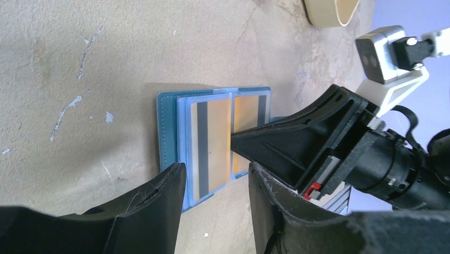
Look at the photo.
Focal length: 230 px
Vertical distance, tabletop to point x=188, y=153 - 2.0 centimetres
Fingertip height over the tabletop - 6.1 centimetres
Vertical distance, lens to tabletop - 16.1 centimetres
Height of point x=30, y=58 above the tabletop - 0.0 centimetres
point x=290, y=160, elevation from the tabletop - 6.7 centimetres
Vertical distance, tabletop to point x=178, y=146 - 1.7 centimetres
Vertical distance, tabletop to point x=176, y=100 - 1.6 centimetres
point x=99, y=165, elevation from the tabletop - 0.0 centimetres
